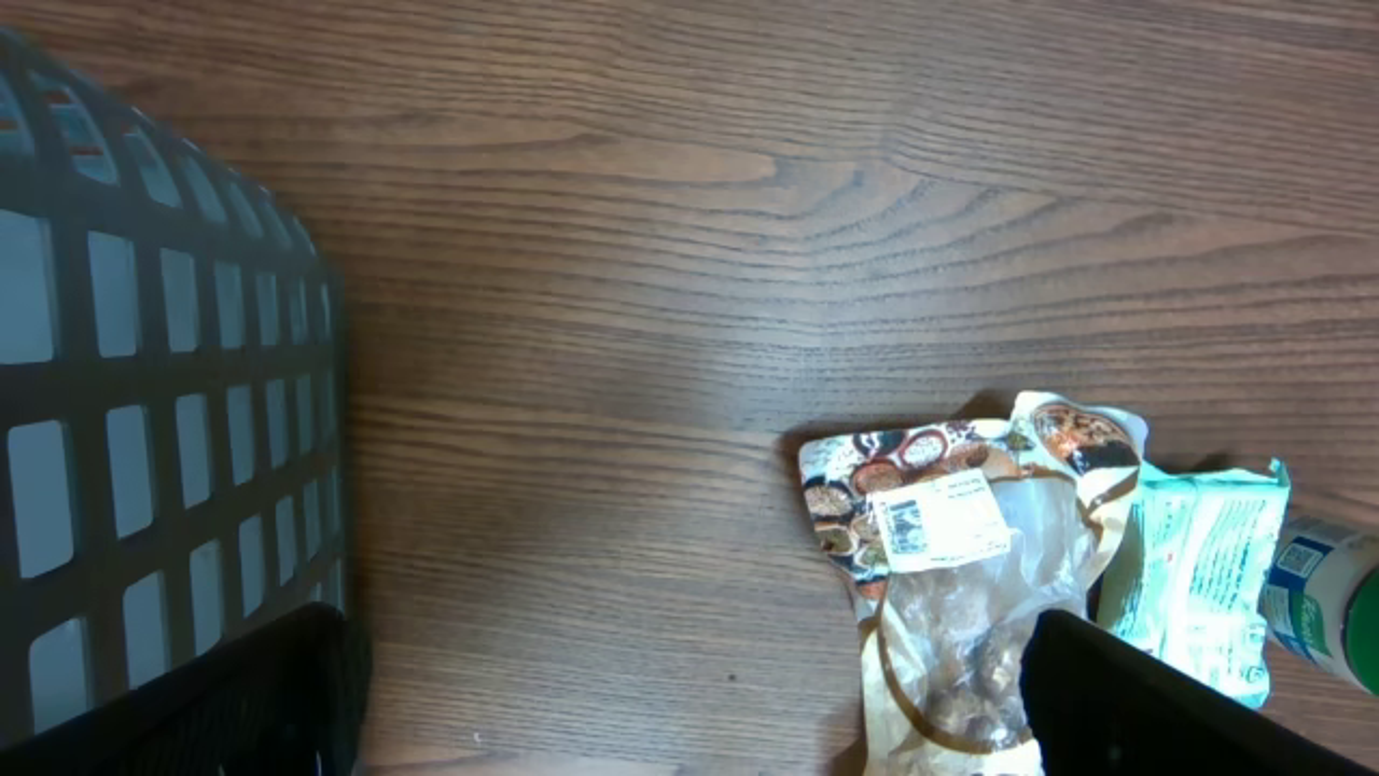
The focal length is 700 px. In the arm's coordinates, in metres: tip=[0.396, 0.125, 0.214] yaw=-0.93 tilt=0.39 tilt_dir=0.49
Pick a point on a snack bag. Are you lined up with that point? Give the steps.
Snack bag: pixel (970, 509)
Going straight down, the gripper lands at: (659, 432)
Offset right in the picture ≈ 0.127 m
Offset up in the picture ≈ -0.026 m
Picture right, in the arm's axes = (cos(yaw), sin(yaw)) = (cos(-0.93), sin(-0.93)) = (0.598, -0.802)
Picture up, in the arm's axes = (-sin(yaw), cos(yaw)) = (0.802, 0.598)
Move = offset right × picture right + offset up × picture up = 0.127 × (0.598, -0.802) + (-0.026) × (0.802, 0.598) = (0.055, -0.117) m
Target = tip + move = (0.396, 0.125) + (0.055, -0.117) = (0.451, 0.008) m
Length of the move = √(0.055² + (-0.117)²) = 0.129 m
Lined up (within 0.02 m)? 0.129 ≥ 0.02, so no
